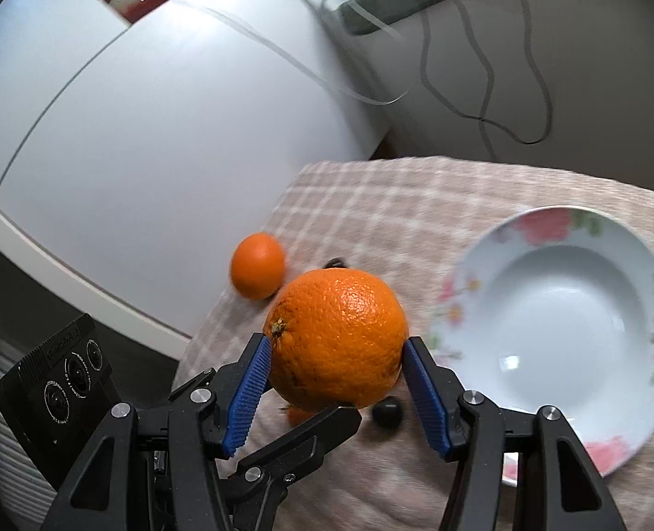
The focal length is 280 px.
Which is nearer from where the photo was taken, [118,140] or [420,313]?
[420,313]

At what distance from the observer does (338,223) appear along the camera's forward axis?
33.0cm

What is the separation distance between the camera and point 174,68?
0.974 feet

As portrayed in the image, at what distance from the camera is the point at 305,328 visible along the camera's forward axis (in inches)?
4.21

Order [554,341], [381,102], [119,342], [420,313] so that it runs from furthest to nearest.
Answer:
1. [381,102]
2. [119,342]
3. [420,313]
4. [554,341]

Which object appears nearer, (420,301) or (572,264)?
(572,264)

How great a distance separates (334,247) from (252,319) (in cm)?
12.9

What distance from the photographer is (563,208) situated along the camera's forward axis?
146 mm

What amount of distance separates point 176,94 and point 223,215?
0.207m

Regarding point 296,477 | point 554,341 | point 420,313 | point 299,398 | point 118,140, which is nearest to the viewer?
point 296,477

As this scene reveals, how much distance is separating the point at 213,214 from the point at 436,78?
0.459 metres

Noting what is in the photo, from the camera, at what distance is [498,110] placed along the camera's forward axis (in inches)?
15.48

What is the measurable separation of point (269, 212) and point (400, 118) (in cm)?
37.7

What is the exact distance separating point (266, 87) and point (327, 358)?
1.527 ft

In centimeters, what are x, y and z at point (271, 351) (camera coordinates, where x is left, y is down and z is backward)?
(2.3, 3.6, -11.4)

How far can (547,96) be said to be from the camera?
0.309 meters

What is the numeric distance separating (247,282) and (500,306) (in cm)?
24.8

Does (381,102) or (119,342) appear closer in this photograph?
(119,342)

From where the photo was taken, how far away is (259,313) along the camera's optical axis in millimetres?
325

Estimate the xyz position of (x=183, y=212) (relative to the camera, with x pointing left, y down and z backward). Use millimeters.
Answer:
(209, -78, -372)

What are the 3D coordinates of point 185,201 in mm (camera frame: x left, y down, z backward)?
(206, -94, -370)

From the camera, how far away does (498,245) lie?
173mm

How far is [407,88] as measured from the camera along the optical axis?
0.483 meters
